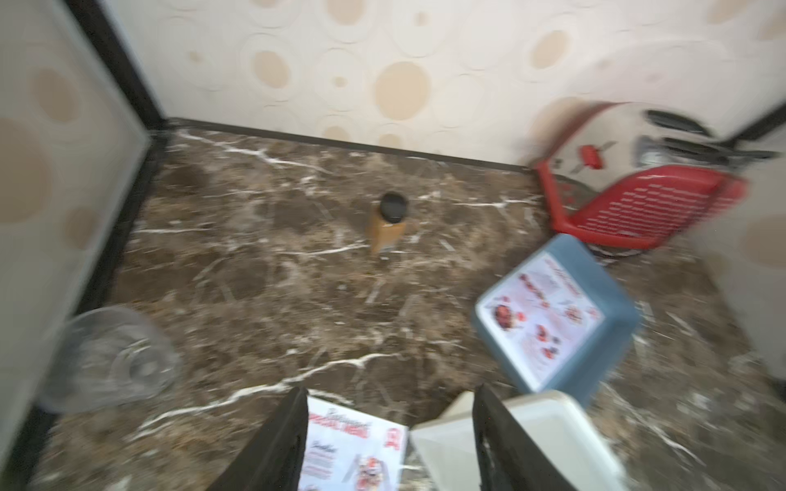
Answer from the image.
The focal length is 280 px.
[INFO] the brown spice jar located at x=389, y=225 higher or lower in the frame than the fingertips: higher
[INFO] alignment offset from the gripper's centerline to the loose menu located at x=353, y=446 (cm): left by 4.4 and down by 26.4
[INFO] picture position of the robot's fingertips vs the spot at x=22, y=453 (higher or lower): higher
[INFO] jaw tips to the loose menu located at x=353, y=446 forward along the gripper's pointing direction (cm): 13.1
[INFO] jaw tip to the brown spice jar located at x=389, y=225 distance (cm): 29.1
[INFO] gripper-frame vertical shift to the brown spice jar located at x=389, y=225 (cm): down by 5.9
